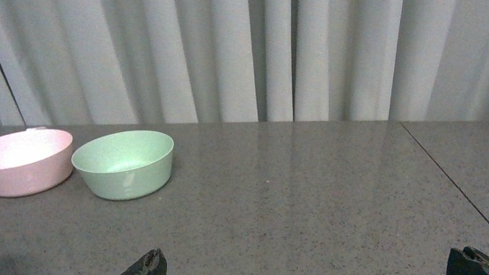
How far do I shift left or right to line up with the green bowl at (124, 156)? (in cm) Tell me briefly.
It comes to 20.6 cm to the left.
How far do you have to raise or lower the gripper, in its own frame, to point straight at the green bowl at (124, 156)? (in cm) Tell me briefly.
Go 14.3 cm down.
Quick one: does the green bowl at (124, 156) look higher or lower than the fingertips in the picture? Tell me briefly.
In the picture, the green bowl at (124, 156) appears higher than the fingertips.
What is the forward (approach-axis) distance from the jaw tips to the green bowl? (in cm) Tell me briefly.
Around 34.8 cm forward.
